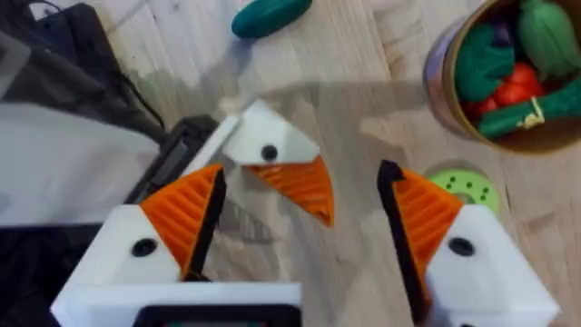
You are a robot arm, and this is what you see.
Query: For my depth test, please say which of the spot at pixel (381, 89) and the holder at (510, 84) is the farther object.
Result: The spot at pixel (381, 89).
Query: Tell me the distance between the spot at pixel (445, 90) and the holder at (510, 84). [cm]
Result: 6.7 cm.
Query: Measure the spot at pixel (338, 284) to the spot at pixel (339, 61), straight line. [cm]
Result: 27.2 cm.
